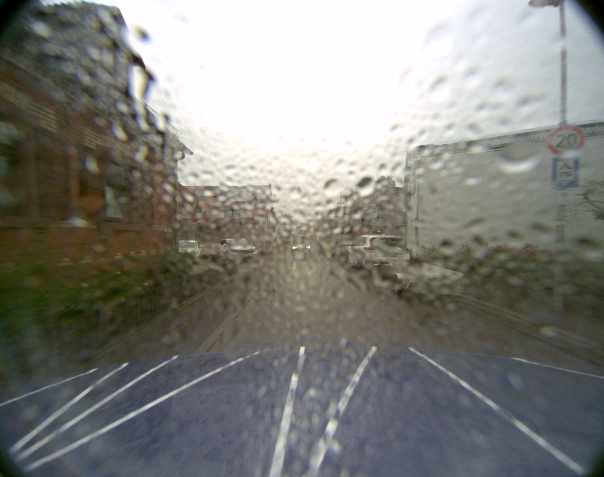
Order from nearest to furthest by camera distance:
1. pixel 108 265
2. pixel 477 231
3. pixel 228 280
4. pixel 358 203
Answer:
pixel 108 265
pixel 228 280
pixel 477 231
pixel 358 203

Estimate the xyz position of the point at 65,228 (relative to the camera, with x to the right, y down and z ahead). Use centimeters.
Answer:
(-447, -23, 398)

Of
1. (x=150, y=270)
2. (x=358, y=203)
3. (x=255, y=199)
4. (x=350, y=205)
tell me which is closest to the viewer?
(x=150, y=270)

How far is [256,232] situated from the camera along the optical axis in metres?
23.1

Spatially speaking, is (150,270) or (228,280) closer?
(150,270)

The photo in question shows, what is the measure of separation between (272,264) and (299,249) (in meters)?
7.00

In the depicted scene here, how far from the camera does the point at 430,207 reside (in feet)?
34.3

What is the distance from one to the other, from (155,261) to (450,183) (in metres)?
12.5

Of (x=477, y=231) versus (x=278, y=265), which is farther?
(x=278, y=265)

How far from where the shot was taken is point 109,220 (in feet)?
17.1

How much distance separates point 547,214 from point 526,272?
5.98 m

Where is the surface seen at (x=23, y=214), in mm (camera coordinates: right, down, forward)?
(-4490, -417, 3406)

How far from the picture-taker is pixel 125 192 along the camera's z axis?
5687 millimetres

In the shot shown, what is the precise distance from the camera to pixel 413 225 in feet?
49.5

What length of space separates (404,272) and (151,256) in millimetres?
7201

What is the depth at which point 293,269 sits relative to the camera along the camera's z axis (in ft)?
37.9

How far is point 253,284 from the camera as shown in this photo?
741 cm

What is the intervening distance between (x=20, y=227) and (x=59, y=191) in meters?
0.83

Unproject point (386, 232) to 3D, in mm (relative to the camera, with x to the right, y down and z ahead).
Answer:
(9693, -964, 24798)

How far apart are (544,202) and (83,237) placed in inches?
603

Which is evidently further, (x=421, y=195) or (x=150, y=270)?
(x=421, y=195)

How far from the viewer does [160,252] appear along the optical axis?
664cm

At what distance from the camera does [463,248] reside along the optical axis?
8.18 meters
